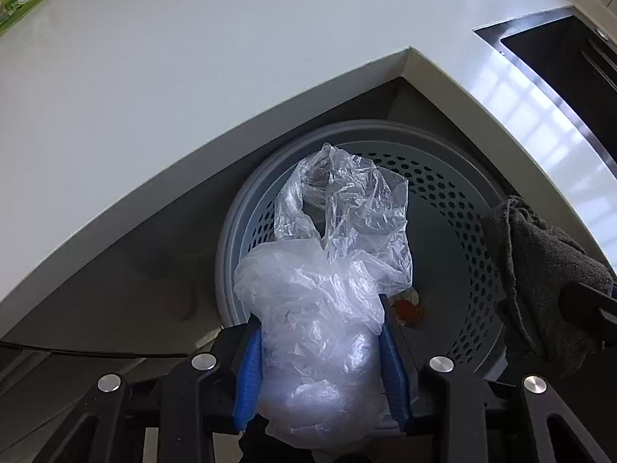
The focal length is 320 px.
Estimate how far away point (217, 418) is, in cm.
6.3
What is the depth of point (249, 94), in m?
0.207
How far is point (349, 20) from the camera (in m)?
0.250
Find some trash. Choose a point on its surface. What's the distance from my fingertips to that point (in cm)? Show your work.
Where the fingertips would meet: pixel (322, 304), depth ~ 13.1 cm
Trash: pixel (312, 290), depth ~ 10.2 cm
Forward = object depth - fingertip depth = 10.2 - 13.1 = -2.9 cm
Right of the fingertips ~ -0.3 cm
Down from the fingertips ~ -1.2 cm
Total distance = sqrt(forward**2 + right**2 + down**2) = sqrt((-2.9)**2 + (-0.3)**2 + (-1.2)**2) = 3.2 cm
